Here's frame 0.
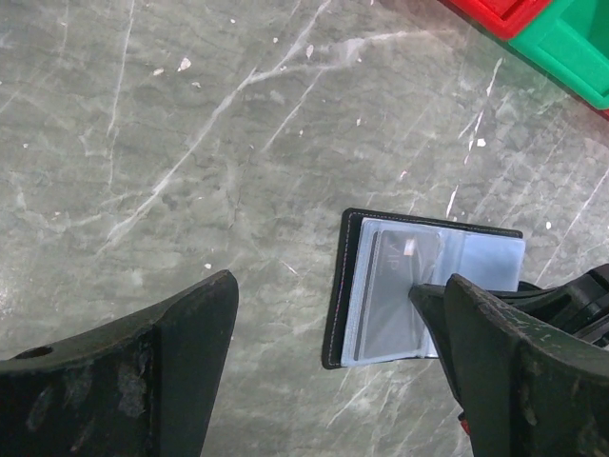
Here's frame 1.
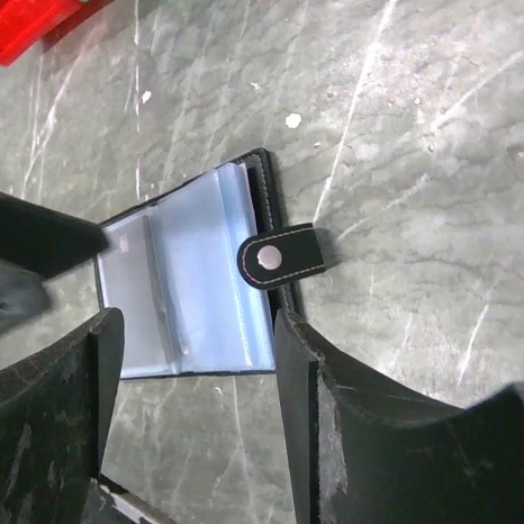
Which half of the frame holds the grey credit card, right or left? Left.
